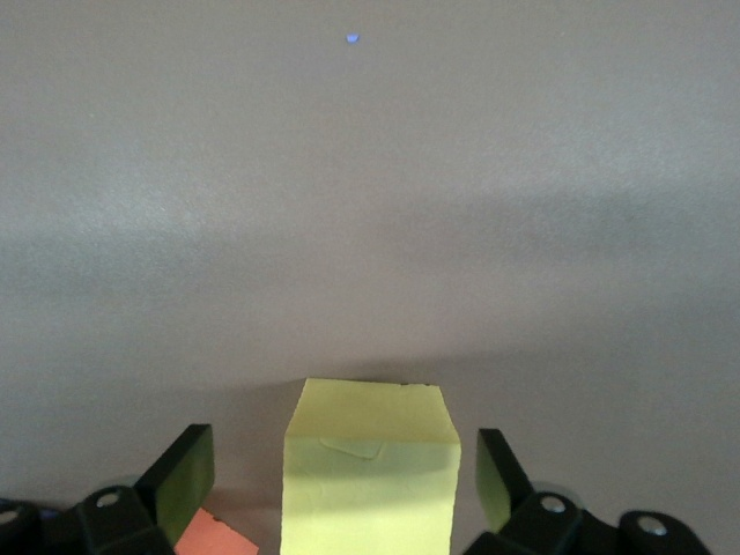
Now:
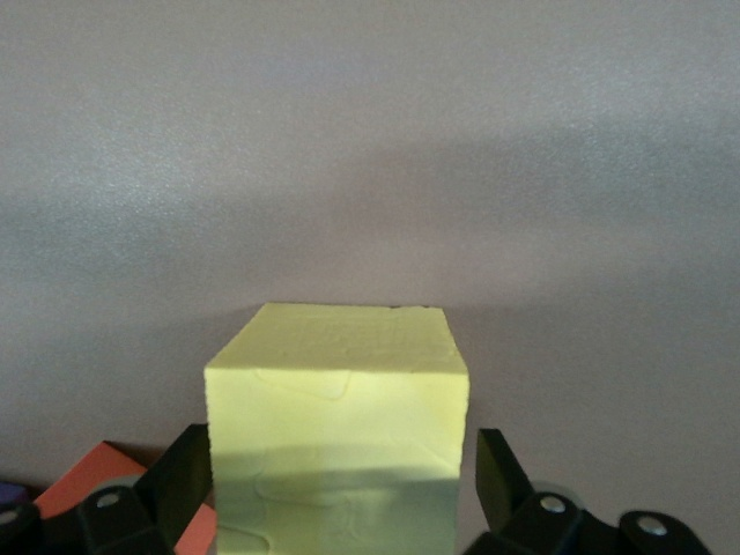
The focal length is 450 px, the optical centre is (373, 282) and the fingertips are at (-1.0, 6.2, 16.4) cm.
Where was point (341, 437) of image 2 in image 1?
[374, 489]
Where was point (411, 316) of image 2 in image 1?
[416, 393]
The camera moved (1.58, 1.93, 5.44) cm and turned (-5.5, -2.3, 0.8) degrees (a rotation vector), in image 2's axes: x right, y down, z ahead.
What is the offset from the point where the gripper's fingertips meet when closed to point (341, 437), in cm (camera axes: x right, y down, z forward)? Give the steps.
Match in image 1: (374, 489)
Lens distortion: small
Without the rotation = (374, 489) rotated by (5.5, 2.3, -0.8) degrees = (394, 439)
Disparity in x = 394 - 341 = 53 px
Pixels from centre = 394 - 373 = 21 px
Depth = (focal length * move right - pixels from centre * move ahead) / disparity = (450 * 1.58 - 21 * 5.44) / 53 = (711 - 114.24) / 53 = 596.76 / 53 = 11.3 cm
Right of the camera = (x - centre x) * depth / focal length = (341 - 373) * 11.3 / 450 = -0.8 cm
Down from the camera = (y - centre y) * depth / focal length = (437 - 282) * 11.3 / 450 = 3.9 cm
From the fingertips = (right, down, depth) - fingertips = (-0.8, 3.9, 11.3) - (-1.0, 6.2, 16.4) = (0.2, -2.3, -5.1) cm
If I closed now, would that point be between the fingertips? no
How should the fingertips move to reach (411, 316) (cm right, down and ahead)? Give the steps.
Match in image 1: (416, 393)
Lens distortion: small
Without the rotation = (416, 393) rotated by (5.5, 2.3, -0.8) degrees = (435, 348)
Disparity in y = 348 - 316 = 32 px
Pixels from centre = 348 - 282 = 66 px
Depth = (focal length * move down - pixels from centre * move ahead) / disparity = (450 * 1.93 - 66 * 5.44) / 32 = (868.5 - 359.04) / 32 = 509.46 / 32 = 15.9 cm
Right of the camera = (x - centre x) * depth / focal length = (411 - 373) * 15.9 / 450 = 1.3 cm
Down from the camera = (y - centre y) * depth / focal length = (316 - 282) * 15.9 / 450 = 1.2 cm
From the fingertips = (right, down, depth) - fingertips = (1.3, 1.2, 15.9) - (-1.0, 6.2, 16.4) = (2.3, -5.0, -0.5) cm
If I closed now, would that point be between the fingertips? no
